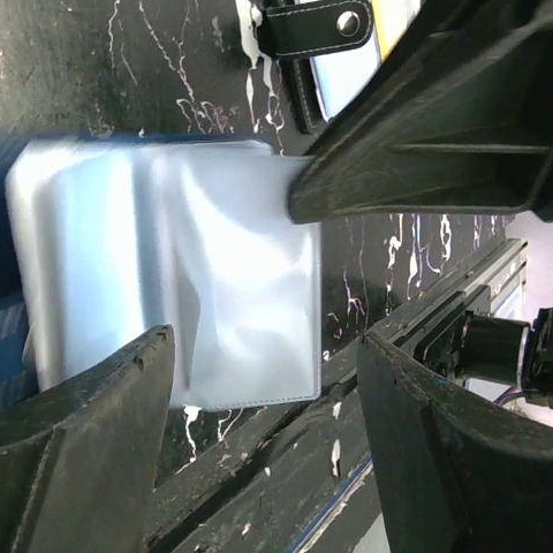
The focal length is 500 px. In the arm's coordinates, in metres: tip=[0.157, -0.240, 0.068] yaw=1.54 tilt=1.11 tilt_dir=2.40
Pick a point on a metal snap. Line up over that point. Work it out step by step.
Metal snap: pixel (349, 22)
Where the gripper would land: (208, 329)
Error right in the image ≈ 0.082 m
Error up in the image ≈ 0.119 m
Image right, in the arm's axes = (cos(yaw), sin(yaw)) = (cos(1.54), sin(1.54)) = (0.031, 1.000)
Image up, in the arm's axes = (-sin(yaw), cos(yaw)) = (-1.000, 0.031)
Move = error right * image right + error up * image up = 0.082 * (0.031, 1.000) + 0.119 * (-1.000, 0.031) = (-0.116, 0.086) m
Goal = tip + move = (0.157, -0.240) + (-0.116, 0.086) = (0.041, -0.154) m
Distance to move = sqrt((-0.116)^2 + 0.086^2) = 0.144 m
Lined up before moving (within 0.02 m)? 0.144 >= 0.02, so no
